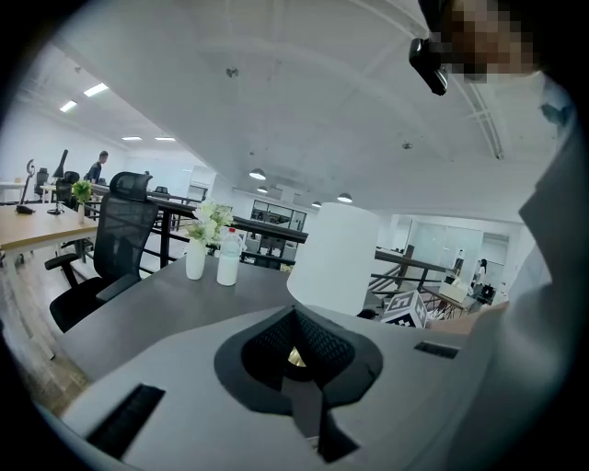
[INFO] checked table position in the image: no checked table visible
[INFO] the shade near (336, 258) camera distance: 22 cm
